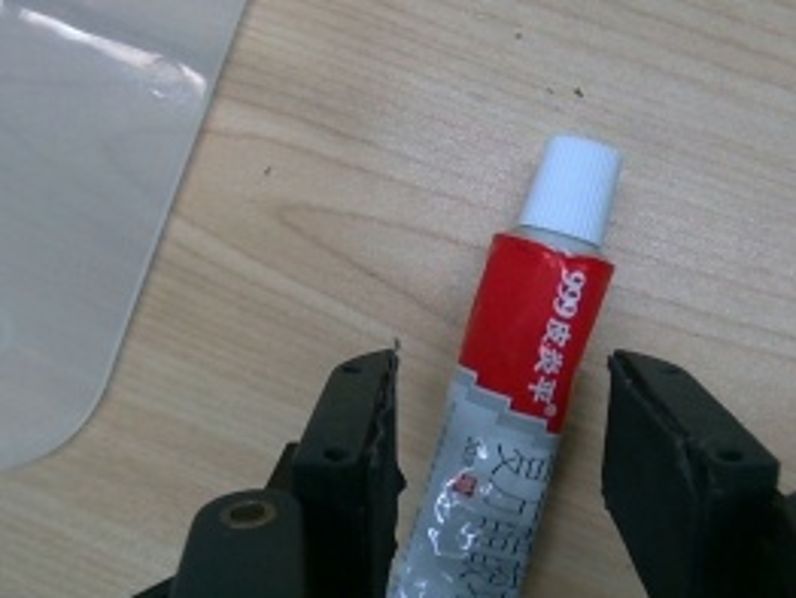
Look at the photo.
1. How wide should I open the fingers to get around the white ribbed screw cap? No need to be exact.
Approx. 14 millimetres.
